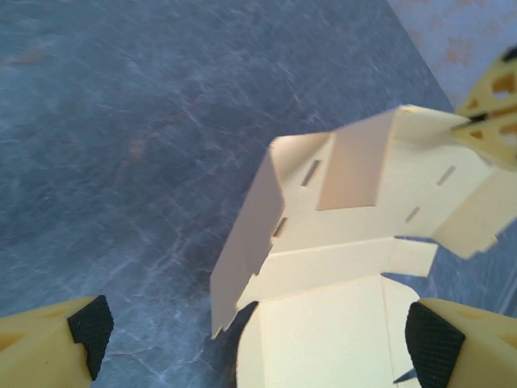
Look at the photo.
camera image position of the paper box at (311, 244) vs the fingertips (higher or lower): higher
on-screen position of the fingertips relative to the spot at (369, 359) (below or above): above
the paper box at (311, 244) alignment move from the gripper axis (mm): right 40, down 67
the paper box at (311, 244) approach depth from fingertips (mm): 133
